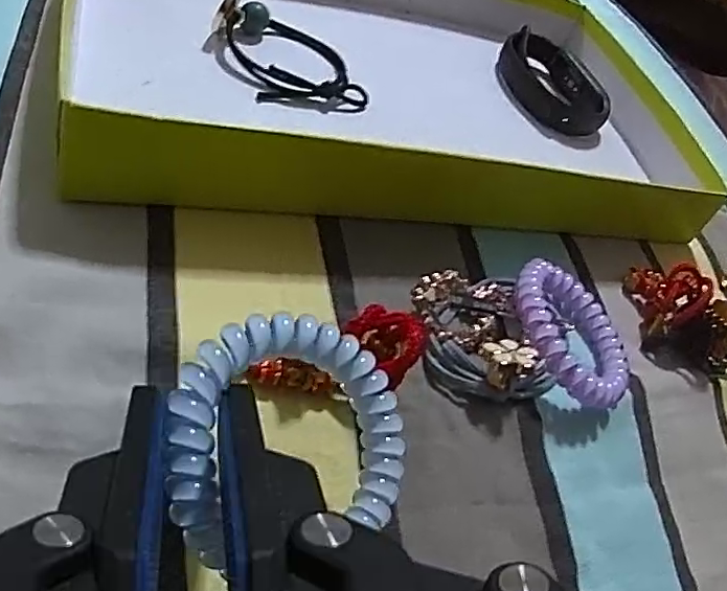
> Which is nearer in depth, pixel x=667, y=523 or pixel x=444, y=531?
pixel x=444, y=531
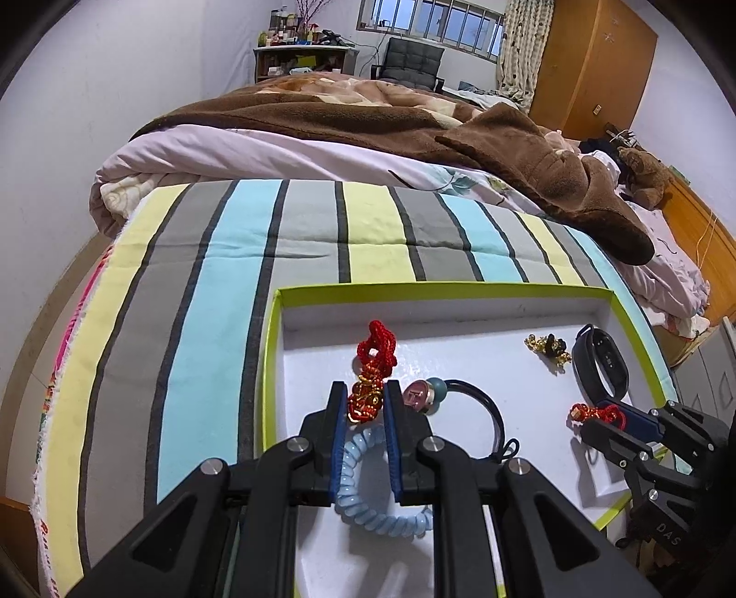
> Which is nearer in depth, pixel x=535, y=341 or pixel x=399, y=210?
pixel x=535, y=341
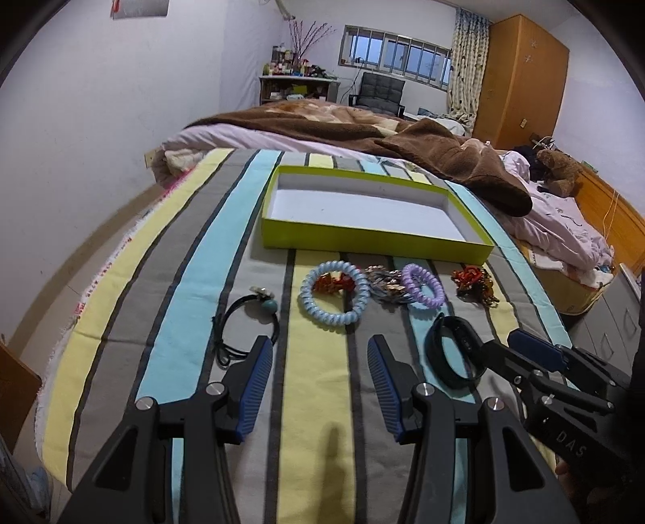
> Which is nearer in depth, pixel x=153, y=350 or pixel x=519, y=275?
pixel x=153, y=350
